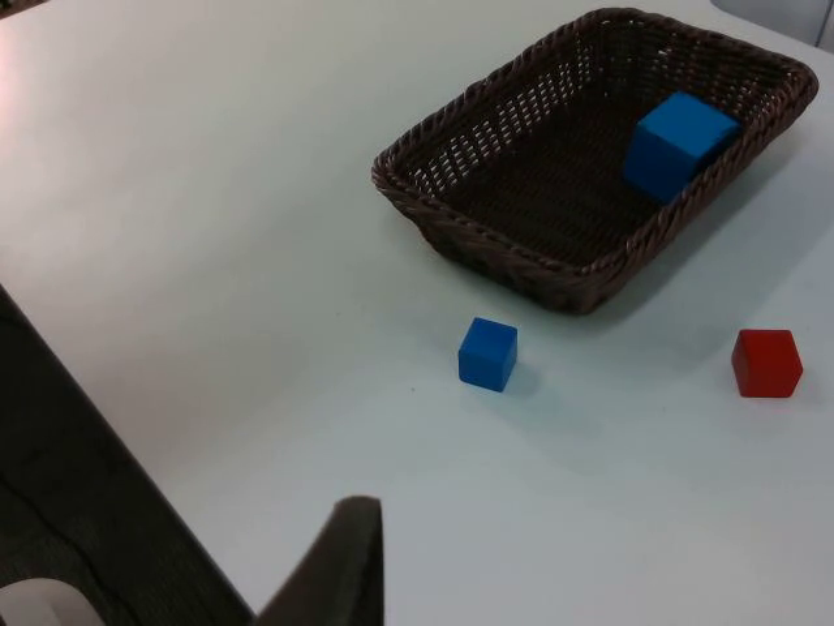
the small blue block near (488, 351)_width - 0.035 m.
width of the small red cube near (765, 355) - 0.037 m.
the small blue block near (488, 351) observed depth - 0.462 m.
